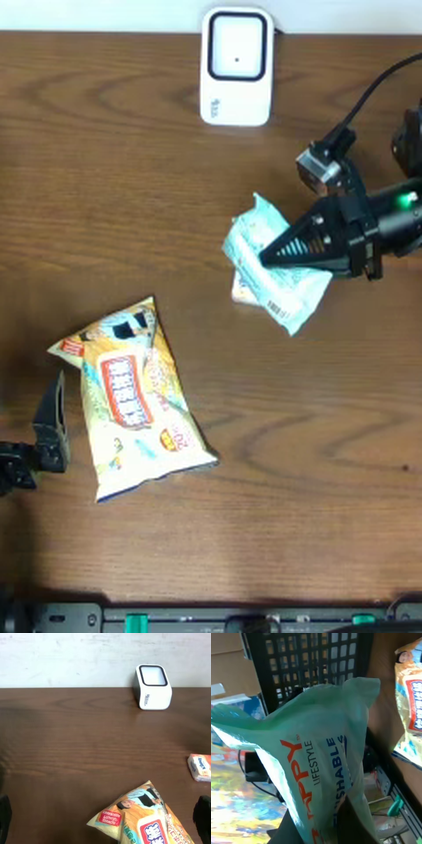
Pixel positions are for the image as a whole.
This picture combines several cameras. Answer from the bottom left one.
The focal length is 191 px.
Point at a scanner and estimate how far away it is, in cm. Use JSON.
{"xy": [154, 687], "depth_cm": 48.7}
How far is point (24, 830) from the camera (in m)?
0.268
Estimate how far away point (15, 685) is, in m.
0.564
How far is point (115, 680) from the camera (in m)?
0.594
